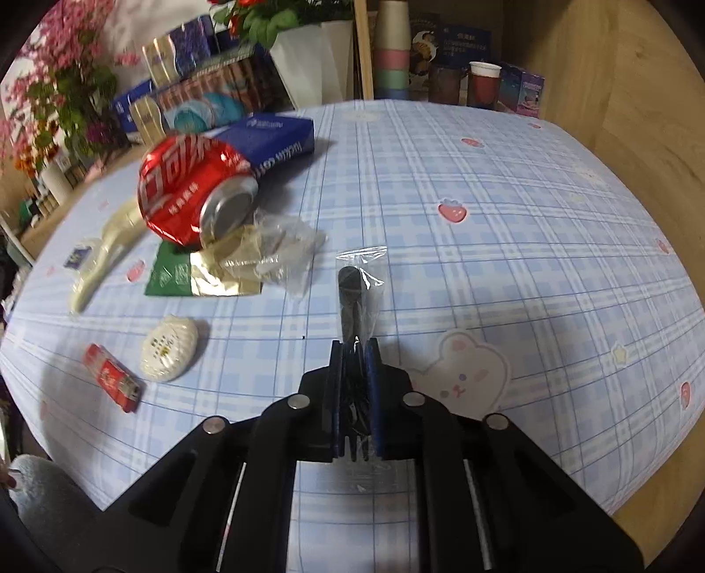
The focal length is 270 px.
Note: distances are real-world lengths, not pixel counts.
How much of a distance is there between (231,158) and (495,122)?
0.400 meters

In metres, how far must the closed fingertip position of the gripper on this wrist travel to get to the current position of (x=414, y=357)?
0.034

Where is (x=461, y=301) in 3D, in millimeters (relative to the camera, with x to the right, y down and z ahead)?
(66, 11, 158)

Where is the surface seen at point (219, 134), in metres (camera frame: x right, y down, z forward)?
(-0.168, -0.186, 0.276)

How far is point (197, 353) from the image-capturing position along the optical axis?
0.490 feet

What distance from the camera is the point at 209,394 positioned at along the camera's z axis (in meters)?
0.133

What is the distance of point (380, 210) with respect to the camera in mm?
215

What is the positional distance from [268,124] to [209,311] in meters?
0.227

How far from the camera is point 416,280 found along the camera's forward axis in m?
0.171

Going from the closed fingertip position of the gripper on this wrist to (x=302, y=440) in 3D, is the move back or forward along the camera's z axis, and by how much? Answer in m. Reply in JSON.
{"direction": "back", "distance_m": 0.062}

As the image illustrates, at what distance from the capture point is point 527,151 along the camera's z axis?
282 mm

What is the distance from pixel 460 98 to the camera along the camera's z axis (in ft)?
1.452

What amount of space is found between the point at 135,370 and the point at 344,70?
0.550 meters

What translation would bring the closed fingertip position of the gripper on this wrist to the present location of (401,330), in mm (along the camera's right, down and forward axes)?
(26, -9, 21)

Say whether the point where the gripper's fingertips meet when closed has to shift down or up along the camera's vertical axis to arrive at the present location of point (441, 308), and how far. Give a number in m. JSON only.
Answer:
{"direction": "up", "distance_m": 0.021}

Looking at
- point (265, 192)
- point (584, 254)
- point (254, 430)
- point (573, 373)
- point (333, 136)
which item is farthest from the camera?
point (333, 136)

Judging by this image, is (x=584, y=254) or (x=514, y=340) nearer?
(x=514, y=340)

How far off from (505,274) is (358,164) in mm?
182

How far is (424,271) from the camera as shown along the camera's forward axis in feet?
0.570

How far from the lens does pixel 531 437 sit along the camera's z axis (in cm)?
10.3

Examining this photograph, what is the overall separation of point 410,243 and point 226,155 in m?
0.172

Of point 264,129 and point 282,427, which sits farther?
point 264,129

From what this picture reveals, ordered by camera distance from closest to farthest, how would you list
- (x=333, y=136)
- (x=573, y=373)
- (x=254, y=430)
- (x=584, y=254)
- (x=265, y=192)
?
(x=254, y=430)
(x=573, y=373)
(x=584, y=254)
(x=265, y=192)
(x=333, y=136)

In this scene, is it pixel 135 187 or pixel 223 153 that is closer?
pixel 223 153

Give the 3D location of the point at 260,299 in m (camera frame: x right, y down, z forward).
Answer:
(-0.061, 0.011, 0.171)

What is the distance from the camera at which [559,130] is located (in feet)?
1.177
